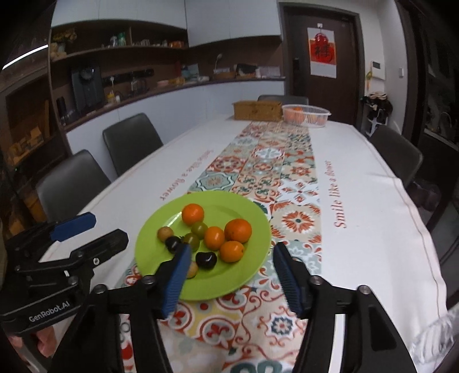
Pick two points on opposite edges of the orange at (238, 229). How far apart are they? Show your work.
Physical size ≈ 3.9 cm
Endpoints: (225, 227), (251, 232)
Size in the image = √((251 − 225)² + (232 − 227)²) = 26 px
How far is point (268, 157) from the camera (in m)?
0.500
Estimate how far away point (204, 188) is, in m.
0.399
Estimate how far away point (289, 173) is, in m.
0.416
